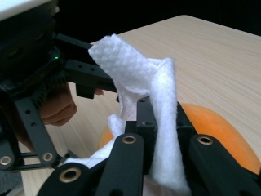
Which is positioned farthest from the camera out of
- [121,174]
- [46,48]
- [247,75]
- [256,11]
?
[256,11]

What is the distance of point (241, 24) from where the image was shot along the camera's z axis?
1.478 m

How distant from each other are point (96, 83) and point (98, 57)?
2.23 inches

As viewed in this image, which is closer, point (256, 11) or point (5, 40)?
point (5, 40)

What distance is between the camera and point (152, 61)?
11.0cm

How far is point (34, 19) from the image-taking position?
4.63 inches

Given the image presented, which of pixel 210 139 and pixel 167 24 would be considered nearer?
pixel 210 139

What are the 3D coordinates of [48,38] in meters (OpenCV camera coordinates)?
(-0.062, -0.046, 0.137)

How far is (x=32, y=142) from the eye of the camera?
4.56 inches

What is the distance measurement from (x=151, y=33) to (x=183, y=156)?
505 millimetres

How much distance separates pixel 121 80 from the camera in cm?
11.2

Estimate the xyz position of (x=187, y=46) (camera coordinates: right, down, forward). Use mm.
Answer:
(147, -134, 451)

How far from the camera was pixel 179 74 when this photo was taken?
359mm

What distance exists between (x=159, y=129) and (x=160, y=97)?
17 mm

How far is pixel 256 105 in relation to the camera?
0.899ft

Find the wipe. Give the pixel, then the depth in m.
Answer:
(145, 77), 0.106 m

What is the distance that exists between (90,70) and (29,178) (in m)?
0.169

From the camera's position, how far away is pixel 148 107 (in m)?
0.092
